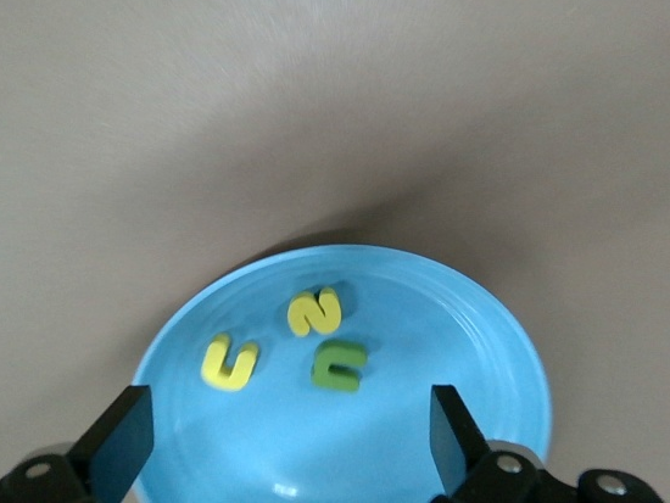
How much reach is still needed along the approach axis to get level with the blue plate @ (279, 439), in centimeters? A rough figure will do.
7 centimeters forward.

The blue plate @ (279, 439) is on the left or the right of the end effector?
Left, I think.

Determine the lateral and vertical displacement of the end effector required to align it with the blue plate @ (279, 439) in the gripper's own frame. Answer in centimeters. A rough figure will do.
Go 1 centimeter left and 6 centimeters down.

